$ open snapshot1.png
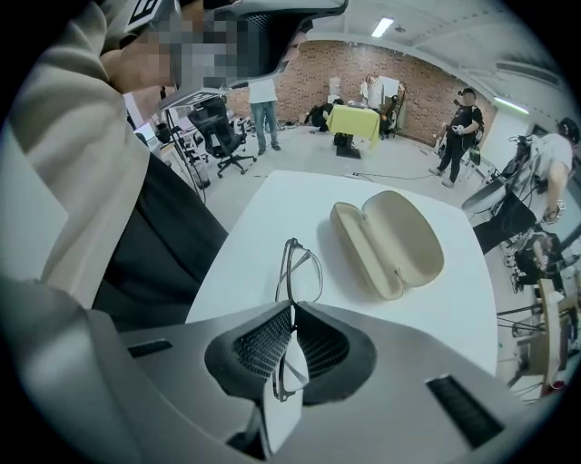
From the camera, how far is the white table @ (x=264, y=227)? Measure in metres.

0.25 metres

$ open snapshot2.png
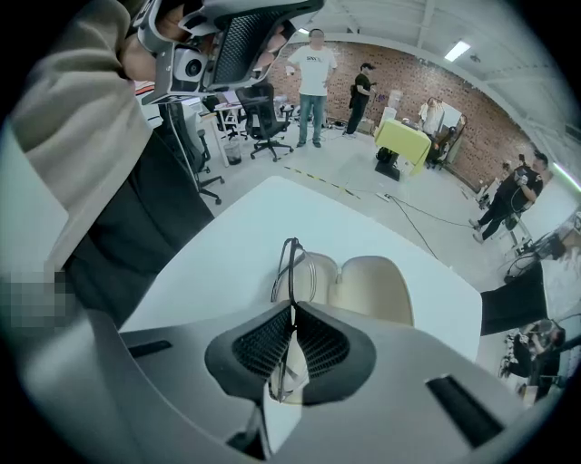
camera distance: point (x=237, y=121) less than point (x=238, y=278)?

no

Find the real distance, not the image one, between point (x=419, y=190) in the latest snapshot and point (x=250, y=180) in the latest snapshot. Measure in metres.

2.45 metres

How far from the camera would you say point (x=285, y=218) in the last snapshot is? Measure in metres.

0.25 metres

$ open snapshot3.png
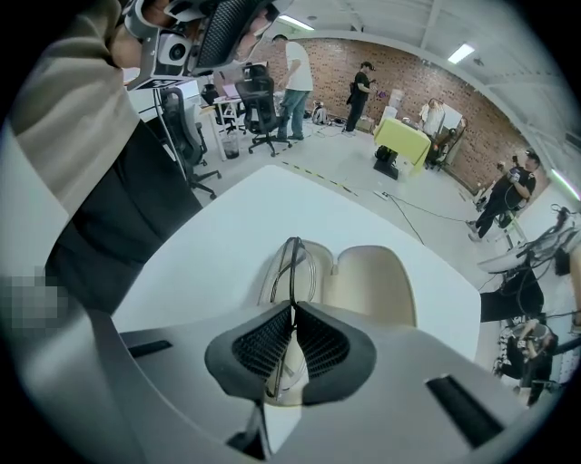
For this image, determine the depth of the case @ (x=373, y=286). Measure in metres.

0.14 metres

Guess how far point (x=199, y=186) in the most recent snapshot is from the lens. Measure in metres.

1.35 metres

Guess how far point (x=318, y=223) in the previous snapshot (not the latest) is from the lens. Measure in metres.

0.24 metres

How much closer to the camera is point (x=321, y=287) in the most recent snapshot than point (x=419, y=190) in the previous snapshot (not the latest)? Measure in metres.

1.46 metres

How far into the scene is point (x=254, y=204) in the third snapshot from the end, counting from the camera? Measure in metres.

0.29 metres

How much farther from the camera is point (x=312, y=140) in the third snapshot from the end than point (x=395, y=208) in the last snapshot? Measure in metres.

1.07 metres

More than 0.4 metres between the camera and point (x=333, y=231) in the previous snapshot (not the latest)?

no

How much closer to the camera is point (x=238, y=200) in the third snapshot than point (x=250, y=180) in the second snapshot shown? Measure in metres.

1.36 metres

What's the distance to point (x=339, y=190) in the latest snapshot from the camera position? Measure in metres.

1.47 metres

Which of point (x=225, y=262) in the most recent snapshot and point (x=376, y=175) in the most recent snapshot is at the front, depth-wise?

point (x=225, y=262) in the most recent snapshot

